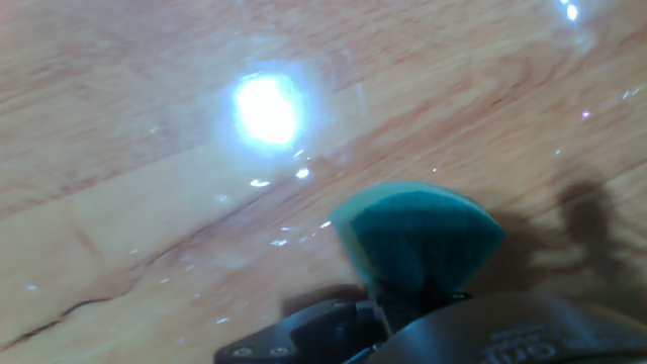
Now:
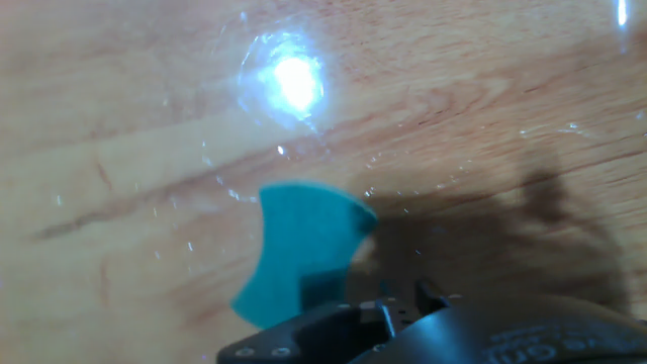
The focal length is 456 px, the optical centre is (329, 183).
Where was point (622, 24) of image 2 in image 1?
out of view
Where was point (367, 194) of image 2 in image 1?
hidden
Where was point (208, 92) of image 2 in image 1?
[210, 108]
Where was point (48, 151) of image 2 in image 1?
[8, 222]
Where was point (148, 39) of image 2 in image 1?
[120, 53]
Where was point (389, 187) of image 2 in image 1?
[467, 193]
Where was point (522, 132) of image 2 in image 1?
[625, 96]
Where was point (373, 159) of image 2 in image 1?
[440, 160]
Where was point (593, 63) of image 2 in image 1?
out of view
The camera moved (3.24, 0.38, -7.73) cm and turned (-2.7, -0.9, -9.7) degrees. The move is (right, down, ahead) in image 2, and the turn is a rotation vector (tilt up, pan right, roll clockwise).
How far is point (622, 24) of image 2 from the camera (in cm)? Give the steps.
In image 1: out of view, so can't triangulate
Depth ~ 30.2 cm
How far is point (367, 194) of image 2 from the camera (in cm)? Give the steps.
In image 1: hidden, so can't triangulate
Depth ~ 31.3 cm
